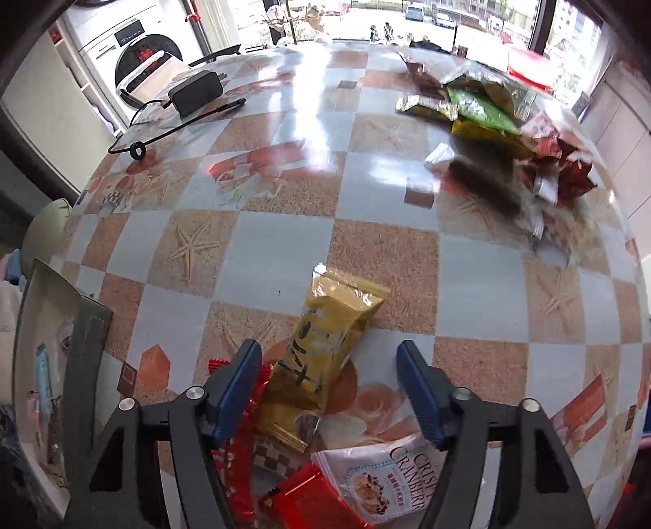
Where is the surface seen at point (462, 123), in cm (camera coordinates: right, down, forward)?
(9.7, -11.2, 13.7)

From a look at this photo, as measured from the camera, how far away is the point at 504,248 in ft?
0.447

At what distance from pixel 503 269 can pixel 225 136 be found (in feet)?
0.848

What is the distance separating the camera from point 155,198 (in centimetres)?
18.3

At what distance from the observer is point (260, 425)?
0.358 feet

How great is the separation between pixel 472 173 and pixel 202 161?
0.224 meters

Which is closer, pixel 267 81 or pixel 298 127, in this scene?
pixel 298 127

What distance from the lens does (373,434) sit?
10.8 cm

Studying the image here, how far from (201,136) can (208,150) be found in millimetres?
37

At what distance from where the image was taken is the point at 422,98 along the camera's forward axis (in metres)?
0.186

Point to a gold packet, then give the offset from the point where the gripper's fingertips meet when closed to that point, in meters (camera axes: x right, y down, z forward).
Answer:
[325, 346], offset (-0.002, -0.005, -0.017)

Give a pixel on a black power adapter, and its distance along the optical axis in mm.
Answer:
[197, 92], 222 mm

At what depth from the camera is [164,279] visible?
0.151 m

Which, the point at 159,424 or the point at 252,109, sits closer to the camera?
the point at 159,424

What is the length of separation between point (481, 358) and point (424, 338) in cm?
3.7

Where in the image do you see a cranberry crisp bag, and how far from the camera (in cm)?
[382, 484], 8.4 cm

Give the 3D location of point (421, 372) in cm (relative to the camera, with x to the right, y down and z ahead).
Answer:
(3.7, 3.7, 8.9)

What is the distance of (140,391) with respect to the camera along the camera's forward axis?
12.4 centimetres

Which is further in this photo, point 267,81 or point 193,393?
point 267,81

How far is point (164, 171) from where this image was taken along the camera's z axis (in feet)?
0.646
